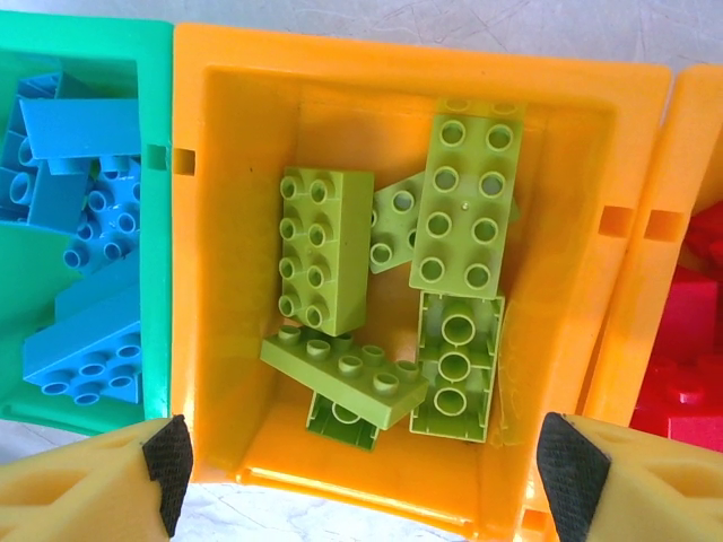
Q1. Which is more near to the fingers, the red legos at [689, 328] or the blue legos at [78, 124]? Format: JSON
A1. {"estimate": "red legos"}

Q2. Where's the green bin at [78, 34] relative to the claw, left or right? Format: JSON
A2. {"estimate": "left"}

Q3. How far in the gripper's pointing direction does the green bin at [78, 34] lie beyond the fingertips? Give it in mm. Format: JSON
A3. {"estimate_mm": 68}

